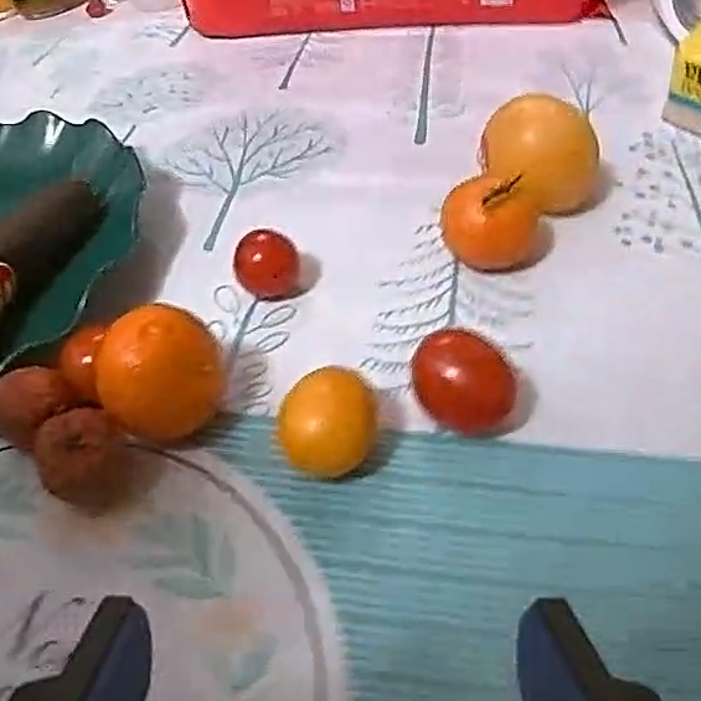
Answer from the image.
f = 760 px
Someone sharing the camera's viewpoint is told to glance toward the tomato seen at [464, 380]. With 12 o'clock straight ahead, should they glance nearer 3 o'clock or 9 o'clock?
3 o'clock
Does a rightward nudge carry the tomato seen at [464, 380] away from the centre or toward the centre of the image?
Away from the centre
